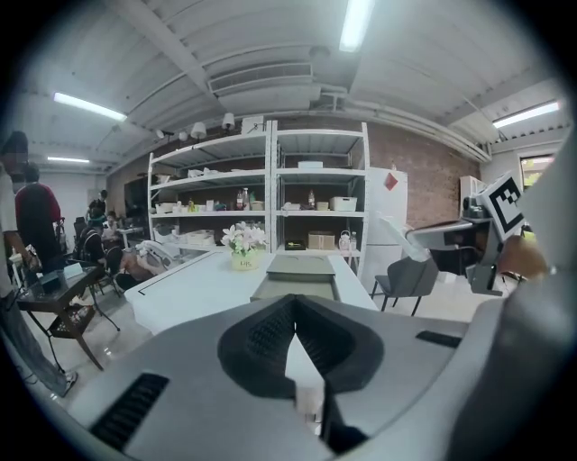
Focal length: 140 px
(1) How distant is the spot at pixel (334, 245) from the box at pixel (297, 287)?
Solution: about 3.6 feet
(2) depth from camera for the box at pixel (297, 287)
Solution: about 1.4 feet
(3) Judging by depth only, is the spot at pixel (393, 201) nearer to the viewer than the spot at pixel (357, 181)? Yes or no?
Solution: yes
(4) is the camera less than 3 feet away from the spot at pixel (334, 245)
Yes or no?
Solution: no
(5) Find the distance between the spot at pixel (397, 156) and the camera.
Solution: about 5.7 feet
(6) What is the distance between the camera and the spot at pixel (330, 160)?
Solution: about 6.0 feet
